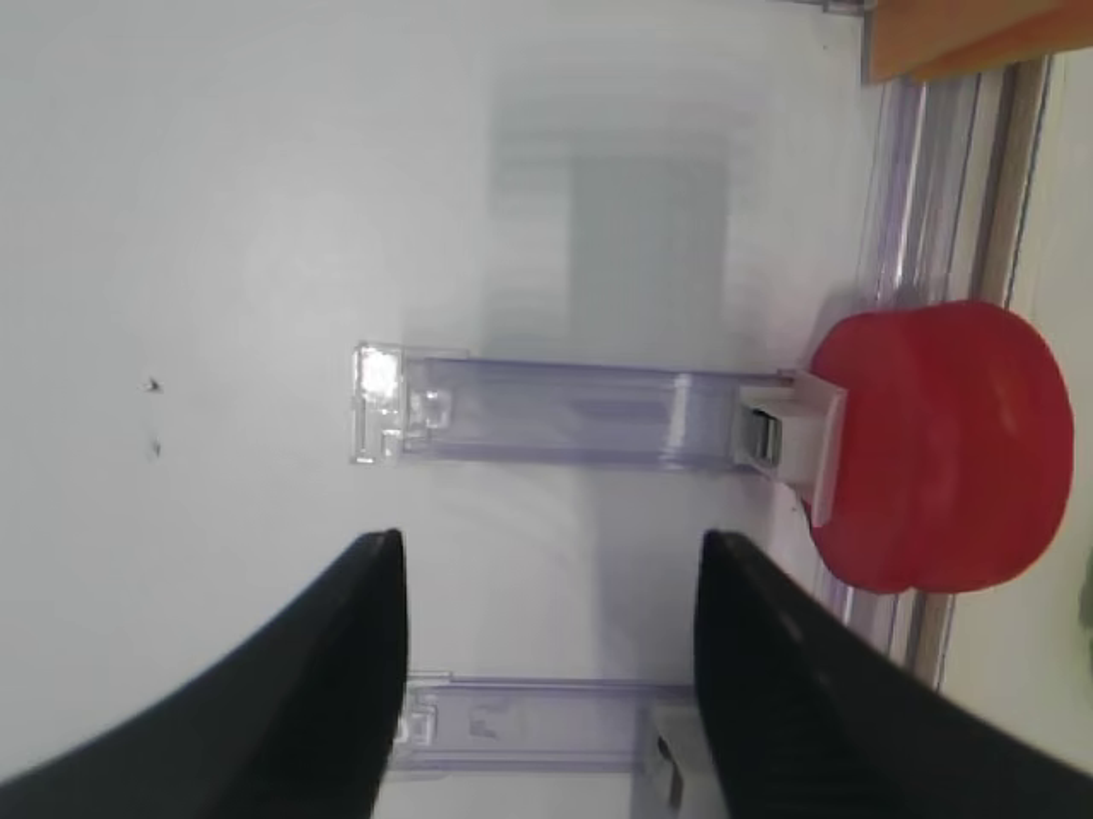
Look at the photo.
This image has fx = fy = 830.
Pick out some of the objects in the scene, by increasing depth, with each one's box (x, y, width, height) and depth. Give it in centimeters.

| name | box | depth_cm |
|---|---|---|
| orange object | [912, 0, 181, 82] | 20.3 |
| red plastic object | [811, 302, 263, 290] | 20.6 |
| clear plastic rail | [354, 343, 432, 128] | 27.4 |
| clear plastic rail | [389, 674, 304, 102] | 29.6 |

